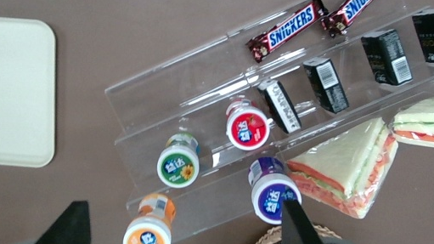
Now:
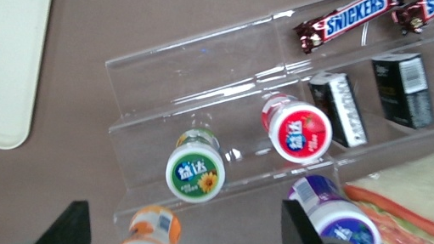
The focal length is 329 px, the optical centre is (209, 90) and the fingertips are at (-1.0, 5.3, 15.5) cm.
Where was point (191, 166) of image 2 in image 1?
[174, 162]
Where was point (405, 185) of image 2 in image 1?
[322, 156]
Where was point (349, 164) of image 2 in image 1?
[291, 145]
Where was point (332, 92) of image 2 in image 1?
[269, 95]
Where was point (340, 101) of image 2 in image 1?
[276, 101]
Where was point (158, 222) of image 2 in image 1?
[156, 204]
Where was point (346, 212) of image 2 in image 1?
[276, 180]
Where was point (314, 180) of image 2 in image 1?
[263, 161]
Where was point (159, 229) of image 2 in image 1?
[157, 209]
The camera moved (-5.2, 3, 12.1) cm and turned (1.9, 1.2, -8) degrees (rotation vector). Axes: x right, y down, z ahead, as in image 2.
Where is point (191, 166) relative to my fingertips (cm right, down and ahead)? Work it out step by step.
Match in image 1: (174, 162)
Lens distortion: small
Corrected for the turn = (174, 162) rotated by (-1.9, -1.2, 8) degrees = (156, 168)
Shift in x = 156 - 191 = -35 px
Pixels from centre = 156 - 209 = -53 px
Depth = (focal length * move right - pixels from centre * move ahead) / shift = (329 * (-5.2) - (-53) * 12.1) / (-35) = (-1710.8 - (-641.3)) / (-35) = -1069.5 / (-35) = 30.6 cm
Right of the camera = (x - centre x) * depth / focal length = (191 - 209) * 30.6 / 329 = -1.7 cm
Down from the camera = (y - centre y) * depth / focal length = (166 - 90) * 30.6 / 329 = 7.1 cm
Offset = (right, down, depth) - fingertips = (-1.7, 7.1, 30.6) - (-1.0, 5.3, 15.5) = (-0.7, 1.8, 15.1) cm
Between the fingers? no
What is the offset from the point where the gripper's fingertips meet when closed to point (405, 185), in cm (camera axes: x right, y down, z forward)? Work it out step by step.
Match in image 1: (322, 156)
Lens distortion: small
Corrected for the turn = (322, 156) rotated by (-1.9, -1.2, 8) degrees = (304, 182)
Shift in x = 304 - 405 = -101 px
Pixels from centre = 304 - 209 = 95 px
Depth = (focal length * move right - pixels from centre * move ahead) / shift = (329 * (-5.2) - 95 * 12.1) / (-101) = (-1710.8 - 1149.5) / (-101) = -2860.3 / (-101) = 28.3 cm
Right of the camera ~ 17.1 cm
Down from the camera ~ 8.3 cm
Offset = (right, down, depth) - fingertips = (17.1, 8.3, 28.3) - (-1.0, 5.3, 15.5) = (18.1, 3.0, 12.8) cm
Between the fingers? no
